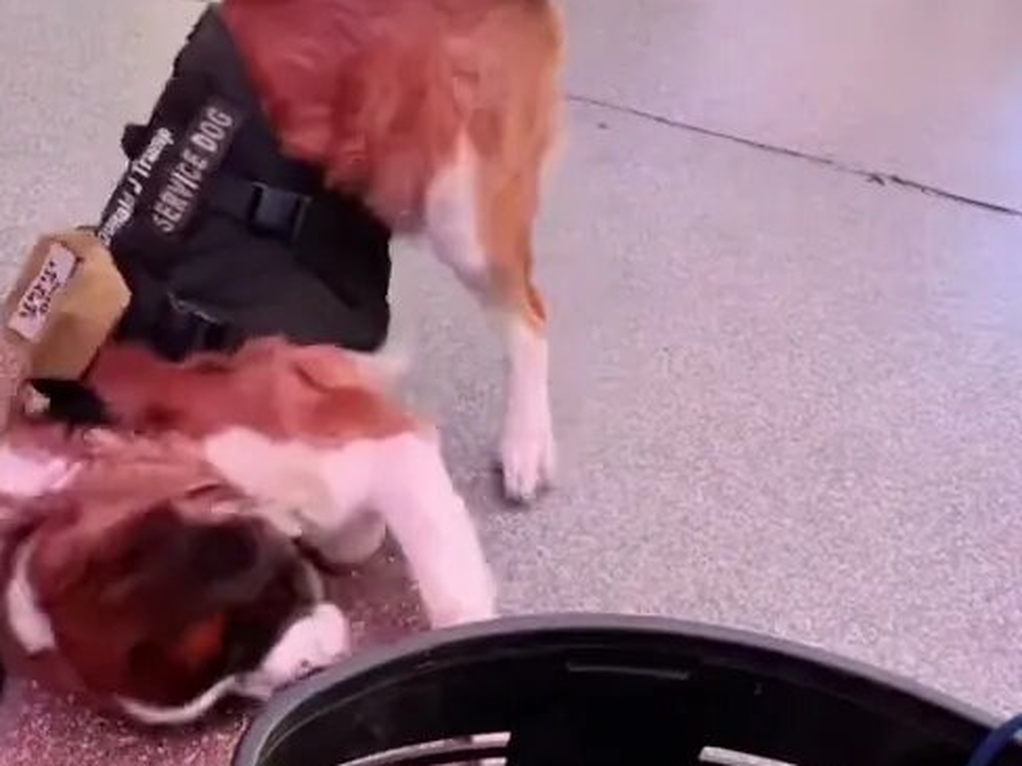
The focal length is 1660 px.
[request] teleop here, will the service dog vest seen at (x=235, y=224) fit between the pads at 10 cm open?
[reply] No
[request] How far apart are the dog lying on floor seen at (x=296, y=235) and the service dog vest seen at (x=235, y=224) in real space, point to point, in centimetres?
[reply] 5.0
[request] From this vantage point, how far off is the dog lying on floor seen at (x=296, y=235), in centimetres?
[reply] 138.8
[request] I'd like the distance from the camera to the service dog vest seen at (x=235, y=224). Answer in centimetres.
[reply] 138.0
